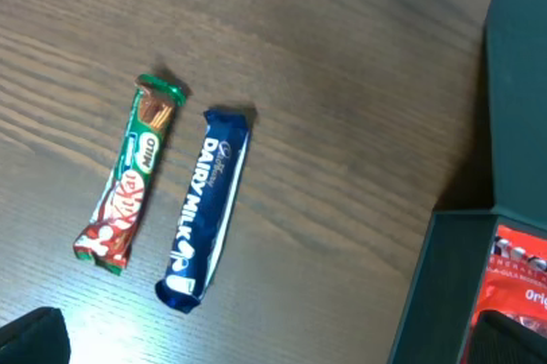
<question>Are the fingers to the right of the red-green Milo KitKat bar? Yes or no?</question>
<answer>Yes</answer>
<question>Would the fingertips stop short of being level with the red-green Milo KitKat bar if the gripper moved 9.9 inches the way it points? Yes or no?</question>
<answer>No</answer>
